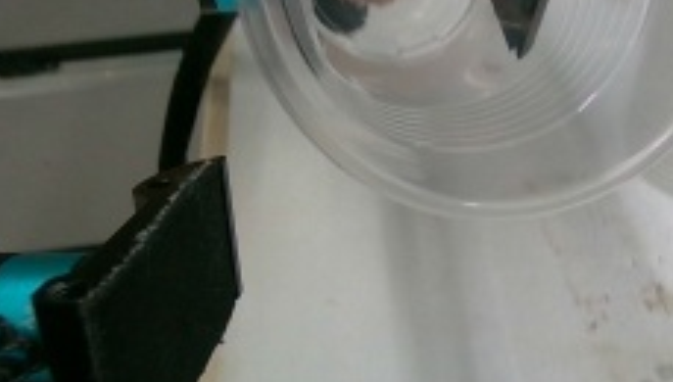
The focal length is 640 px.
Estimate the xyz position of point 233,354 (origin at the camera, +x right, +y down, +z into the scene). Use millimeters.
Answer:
(-38, 62, 256)

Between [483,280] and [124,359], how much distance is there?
0.20 m

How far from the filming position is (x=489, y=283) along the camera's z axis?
10.09 inches

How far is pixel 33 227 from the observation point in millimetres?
1361

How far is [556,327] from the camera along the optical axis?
238mm

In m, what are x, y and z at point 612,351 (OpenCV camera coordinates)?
(0.102, 0.059, 0.227)

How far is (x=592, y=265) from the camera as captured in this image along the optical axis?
252mm

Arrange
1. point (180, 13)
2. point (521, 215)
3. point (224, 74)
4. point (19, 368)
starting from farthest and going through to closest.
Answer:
1. point (180, 13)
2. point (224, 74)
3. point (521, 215)
4. point (19, 368)

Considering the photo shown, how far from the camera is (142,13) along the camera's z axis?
76.62 inches

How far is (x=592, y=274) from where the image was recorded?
0.25m

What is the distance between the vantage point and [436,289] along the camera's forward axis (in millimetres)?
259

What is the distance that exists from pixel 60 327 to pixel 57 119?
167.4cm

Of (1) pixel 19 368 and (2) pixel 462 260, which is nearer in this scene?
(1) pixel 19 368

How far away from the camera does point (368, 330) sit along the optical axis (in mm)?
253

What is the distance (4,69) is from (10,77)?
5.1 centimetres

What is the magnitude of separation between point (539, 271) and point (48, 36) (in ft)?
6.37

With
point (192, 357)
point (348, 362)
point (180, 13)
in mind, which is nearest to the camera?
point (192, 357)

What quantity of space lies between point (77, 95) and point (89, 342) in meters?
1.73

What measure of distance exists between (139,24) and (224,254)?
1.94 meters

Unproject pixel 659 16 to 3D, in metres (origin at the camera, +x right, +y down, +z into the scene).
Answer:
(0.126, -0.068, 0.232)

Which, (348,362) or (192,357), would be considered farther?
(348,362)

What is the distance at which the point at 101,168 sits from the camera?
1.46 metres
